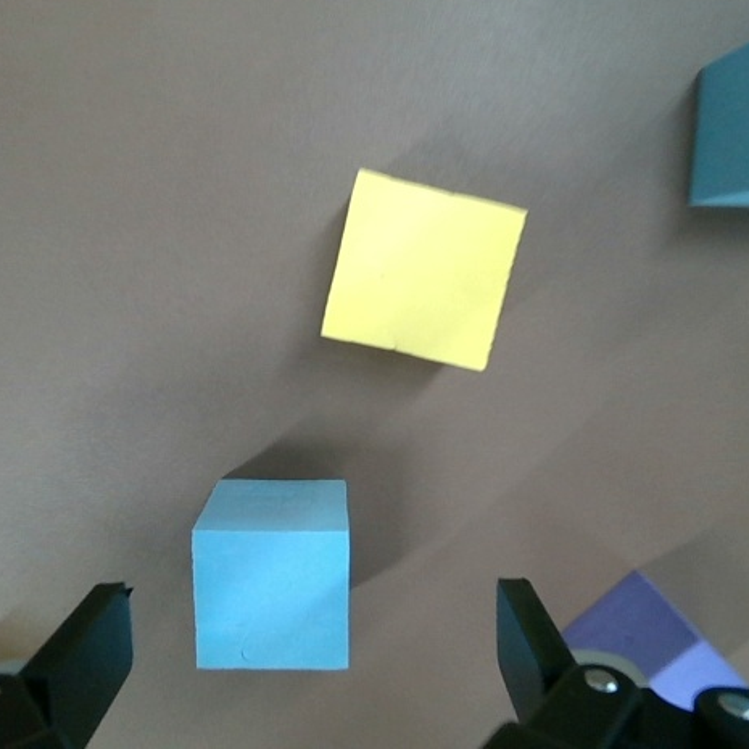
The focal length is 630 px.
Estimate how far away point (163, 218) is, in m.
0.277
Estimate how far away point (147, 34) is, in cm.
26.5
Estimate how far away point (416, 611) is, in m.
0.310
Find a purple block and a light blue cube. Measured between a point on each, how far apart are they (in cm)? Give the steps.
Purple block: pixel (632, 624), depth ≈ 28.6 cm
Light blue cube: pixel (271, 538), depth ≈ 23.8 cm
Difference across the image ≈ 16.9 cm
Depth difference = 28.6 − 23.8 = 4.8 cm
Straight-line distance = √(difference across the image² + depth difference²) = √(16.9² + 4.8²) = 17.6 cm
